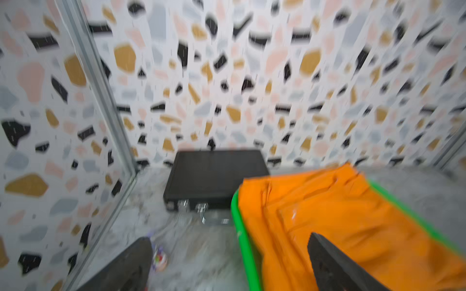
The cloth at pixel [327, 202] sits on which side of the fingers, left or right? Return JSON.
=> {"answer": "right"}
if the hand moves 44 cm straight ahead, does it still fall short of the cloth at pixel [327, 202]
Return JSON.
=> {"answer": false}
